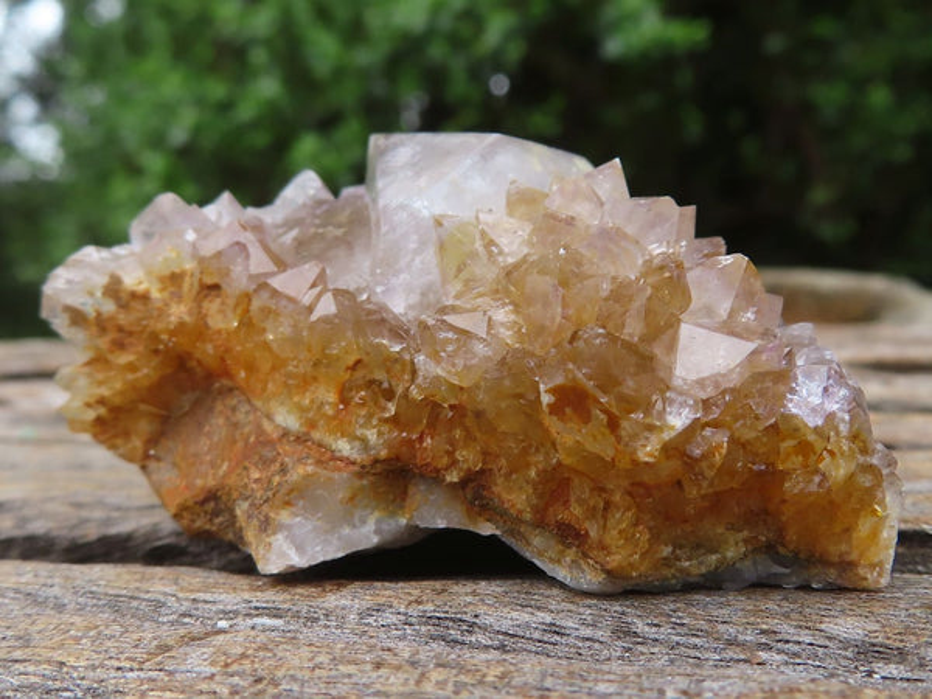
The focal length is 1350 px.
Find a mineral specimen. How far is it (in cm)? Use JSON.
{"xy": [479, 376], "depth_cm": 12.3}
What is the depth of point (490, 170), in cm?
13.7
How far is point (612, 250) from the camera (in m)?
0.121
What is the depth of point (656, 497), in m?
0.127
